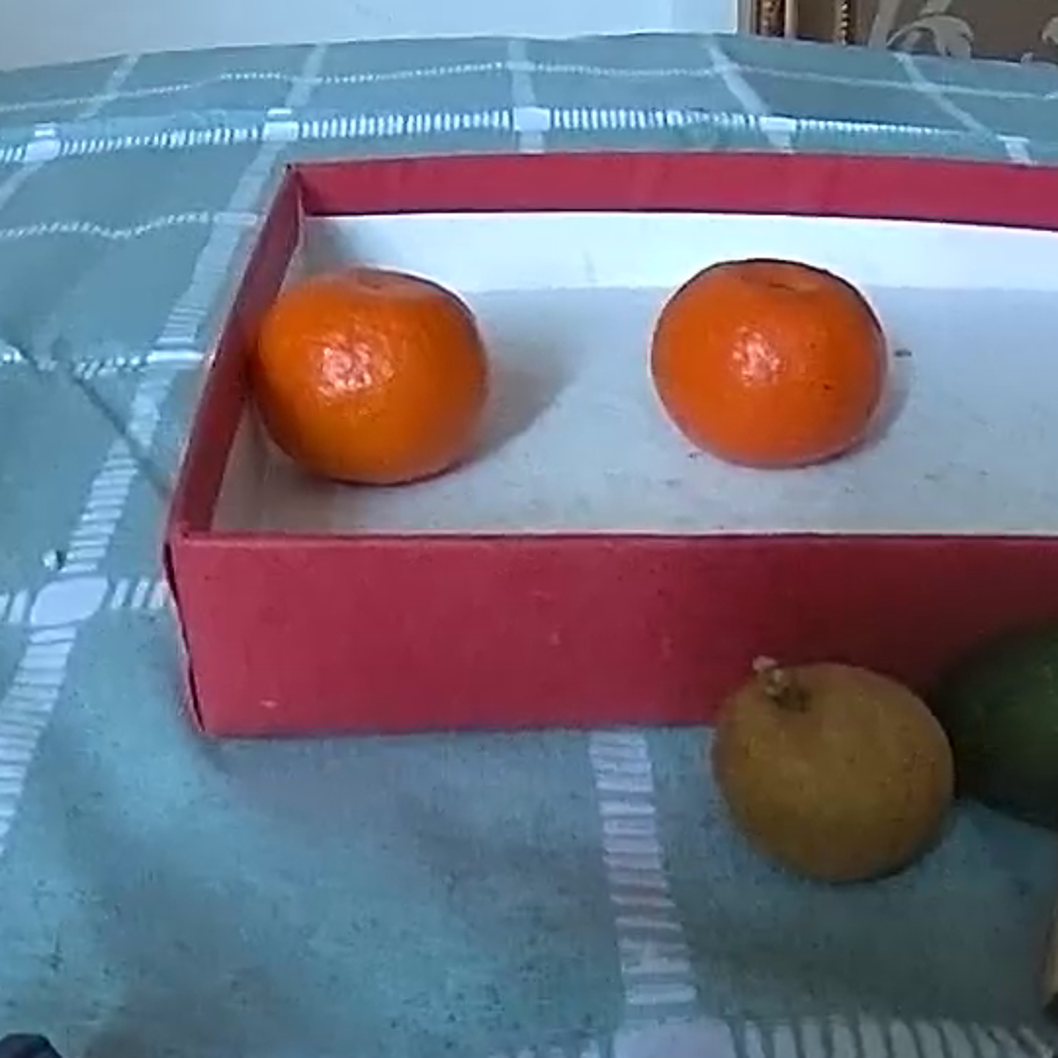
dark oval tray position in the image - not in view
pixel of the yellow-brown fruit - (836,769)
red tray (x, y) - (990,636)
